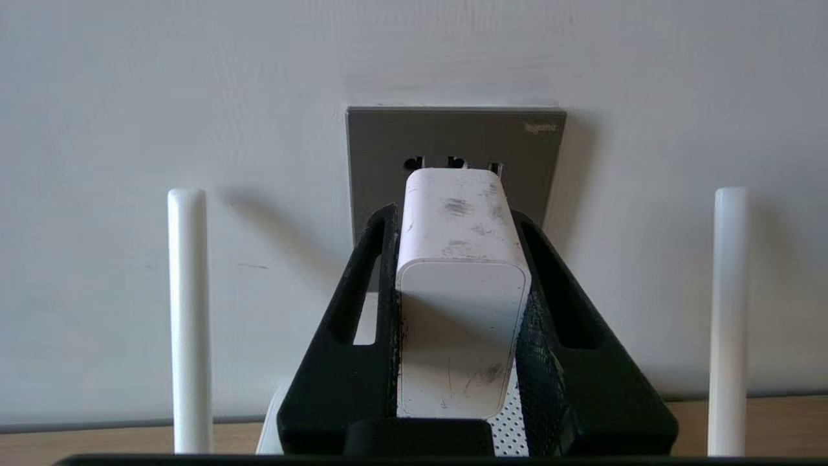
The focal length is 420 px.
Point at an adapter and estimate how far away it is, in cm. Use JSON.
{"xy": [462, 285], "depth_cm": 9.3}
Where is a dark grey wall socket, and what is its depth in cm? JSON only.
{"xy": [453, 138], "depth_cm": 16.8}
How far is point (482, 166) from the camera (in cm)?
17.4
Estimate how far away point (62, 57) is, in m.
0.151
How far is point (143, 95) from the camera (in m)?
0.160
